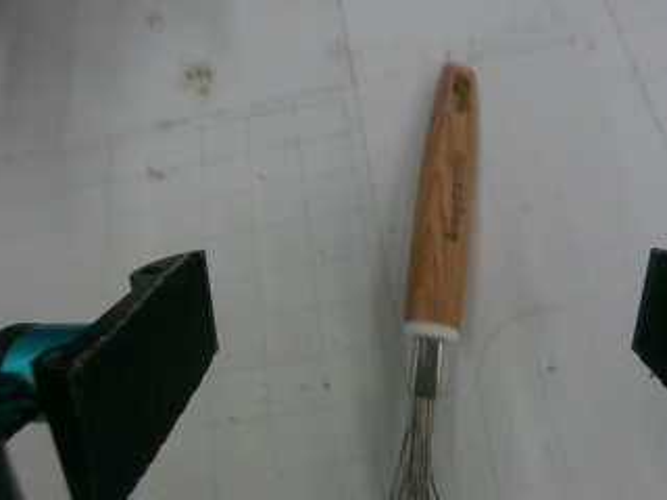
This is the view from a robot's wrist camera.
**Question:** Do you think the spot at pixel (x=59, y=273) or the spot at pixel (x=430, y=246) is closer to the camera?
**Answer:** That's the spot at pixel (x=430, y=246).

**Question:** What depth does the camera see the spot at pixel (x=545, y=253) at?
**Answer:** 173 mm.

**Question:** how far is the spot at pixel (x=59, y=273) from the whisk near (x=440, y=240) in real life
**Answer:** Around 172 mm, point to point.

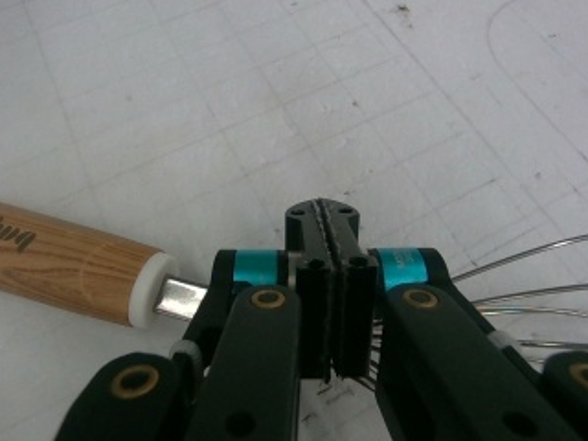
**Question:** What depth does the camera see the spot at pixel (x=226, y=45) at?
**Answer:** 154 mm.

**Question:** how far is the spot at pixel (x=226, y=45) from the spot at pixel (x=243, y=164) in real life
**Answer:** Around 54 mm, point to point.

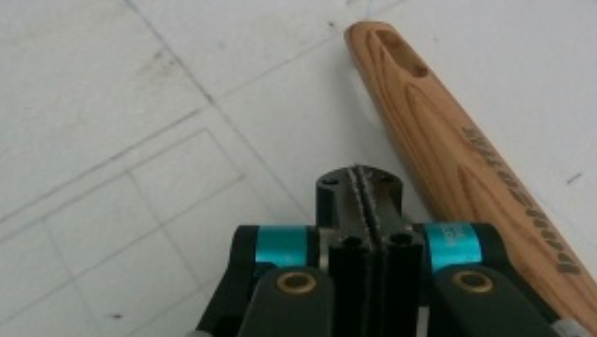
**Question:** What depth does the camera see the handle near (x=464, y=159) at?
**Answer:** 100 mm.

**Question:** how far is the spot at pixel (x=200, y=142) from the handle near (x=464, y=159) in real life
**Answer:** Around 69 mm, point to point.

